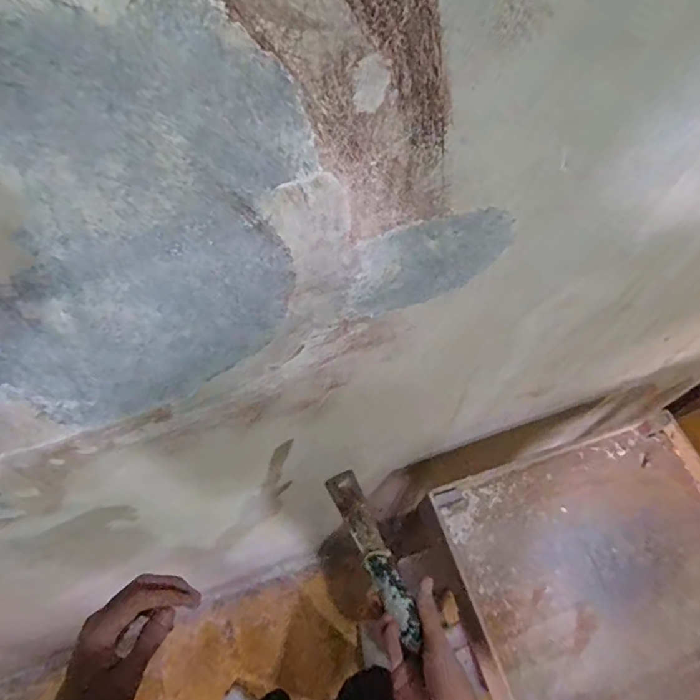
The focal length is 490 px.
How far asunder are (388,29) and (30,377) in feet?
1.04

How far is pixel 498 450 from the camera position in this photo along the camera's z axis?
3.680 ft

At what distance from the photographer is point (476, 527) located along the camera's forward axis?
87.2cm

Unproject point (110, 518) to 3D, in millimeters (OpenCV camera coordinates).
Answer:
(-308, 216, 635)

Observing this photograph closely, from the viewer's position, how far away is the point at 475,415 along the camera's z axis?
2.756ft

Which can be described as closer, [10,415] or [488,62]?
[488,62]

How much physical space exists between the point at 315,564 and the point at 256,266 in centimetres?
132.2

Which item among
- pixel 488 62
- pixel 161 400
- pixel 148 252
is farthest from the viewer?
pixel 161 400

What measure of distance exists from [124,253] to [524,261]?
33.7 cm

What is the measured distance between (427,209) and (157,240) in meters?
0.18

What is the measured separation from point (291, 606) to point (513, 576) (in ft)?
2.71

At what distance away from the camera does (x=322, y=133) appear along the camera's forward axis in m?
0.27

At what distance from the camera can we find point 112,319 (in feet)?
1.07

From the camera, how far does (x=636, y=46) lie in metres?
0.29

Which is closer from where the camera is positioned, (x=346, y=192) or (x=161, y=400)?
(x=346, y=192)

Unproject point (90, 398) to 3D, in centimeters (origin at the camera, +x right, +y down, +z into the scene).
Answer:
(-20.8, 3.9, 39.6)

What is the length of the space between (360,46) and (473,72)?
7.0 cm

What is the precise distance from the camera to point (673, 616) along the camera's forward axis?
824 mm

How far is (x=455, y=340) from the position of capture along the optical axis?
54.8 centimetres

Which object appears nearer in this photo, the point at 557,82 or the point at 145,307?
the point at 557,82

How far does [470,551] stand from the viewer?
85.4cm

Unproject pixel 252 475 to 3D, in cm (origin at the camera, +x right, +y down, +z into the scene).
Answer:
(-13.7, 17.7, 69.9)

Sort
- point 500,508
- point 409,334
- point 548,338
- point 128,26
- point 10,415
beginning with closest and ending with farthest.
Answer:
point 128,26 → point 10,415 → point 409,334 → point 548,338 → point 500,508
